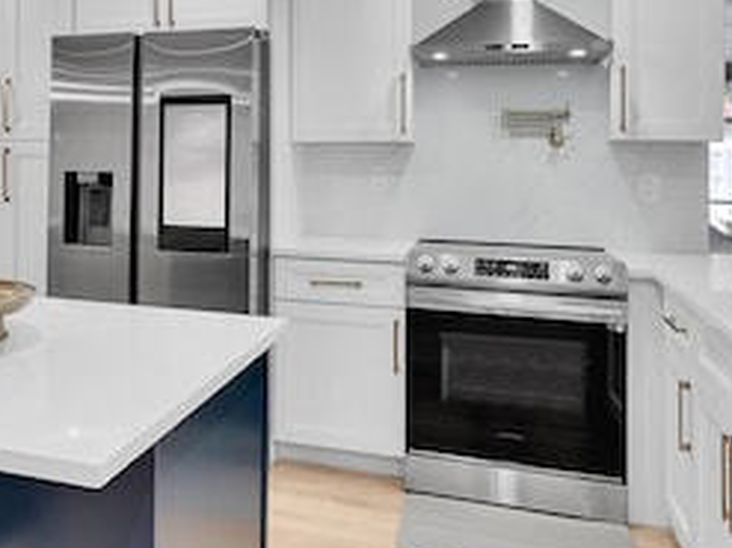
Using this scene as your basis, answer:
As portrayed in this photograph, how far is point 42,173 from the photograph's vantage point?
348 cm

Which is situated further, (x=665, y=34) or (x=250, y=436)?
(x=665, y=34)

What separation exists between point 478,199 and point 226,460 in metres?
2.44

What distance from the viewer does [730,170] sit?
12.6 ft

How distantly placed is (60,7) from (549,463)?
275 centimetres

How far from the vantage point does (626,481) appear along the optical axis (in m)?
3.39

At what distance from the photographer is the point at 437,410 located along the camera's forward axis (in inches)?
136

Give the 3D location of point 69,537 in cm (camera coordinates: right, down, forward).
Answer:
(-49, 42, 134)

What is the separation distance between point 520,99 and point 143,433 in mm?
3019

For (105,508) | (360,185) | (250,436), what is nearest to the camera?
(105,508)

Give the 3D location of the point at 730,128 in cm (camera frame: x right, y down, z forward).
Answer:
(146, -64, 368)

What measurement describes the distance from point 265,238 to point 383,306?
1.83 feet

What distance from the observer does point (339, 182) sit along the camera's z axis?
13.1 feet

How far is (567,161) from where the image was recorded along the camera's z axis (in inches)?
152

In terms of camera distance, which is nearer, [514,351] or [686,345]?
[686,345]

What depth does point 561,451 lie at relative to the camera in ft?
11.1

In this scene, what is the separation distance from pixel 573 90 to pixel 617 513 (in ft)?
5.67

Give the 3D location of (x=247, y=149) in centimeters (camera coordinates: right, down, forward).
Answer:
(-49, -51, 324)

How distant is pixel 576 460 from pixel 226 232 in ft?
5.09

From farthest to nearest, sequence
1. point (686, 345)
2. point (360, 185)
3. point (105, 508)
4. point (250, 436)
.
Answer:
point (360, 185)
point (686, 345)
point (250, 436)
point (105, 508)

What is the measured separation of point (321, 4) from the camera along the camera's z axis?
3.56 m

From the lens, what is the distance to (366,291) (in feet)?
11.5

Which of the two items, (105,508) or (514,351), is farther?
(514,351)
